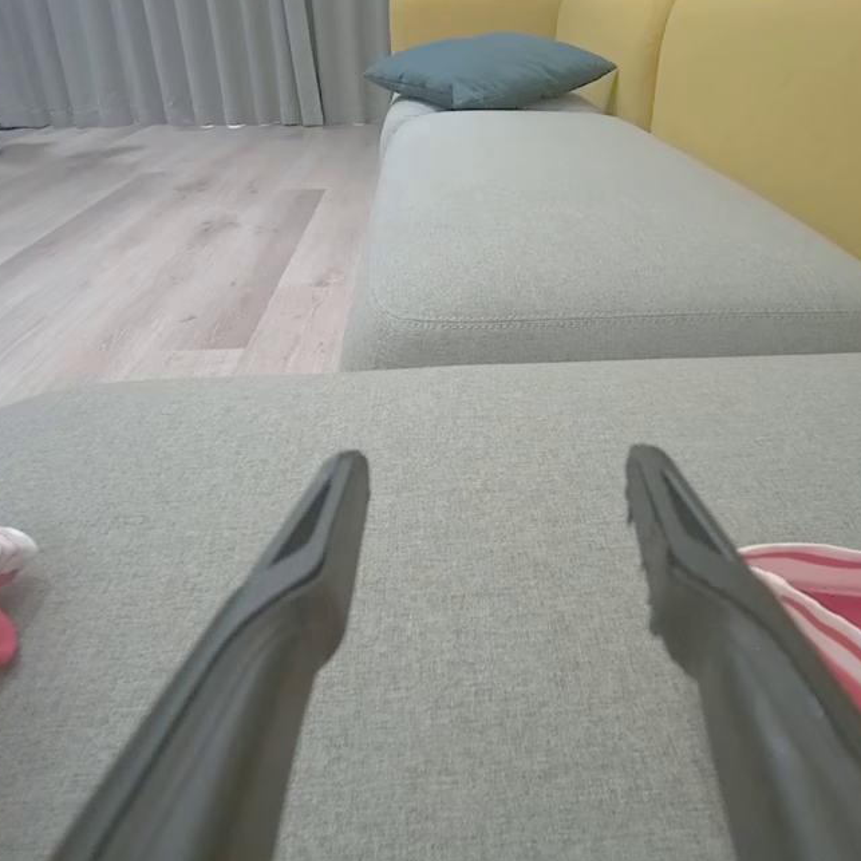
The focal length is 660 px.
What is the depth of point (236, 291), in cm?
148.3
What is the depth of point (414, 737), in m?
0.20
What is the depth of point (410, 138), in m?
1.23
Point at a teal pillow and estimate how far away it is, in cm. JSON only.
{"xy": [502, 70], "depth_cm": 154.1}
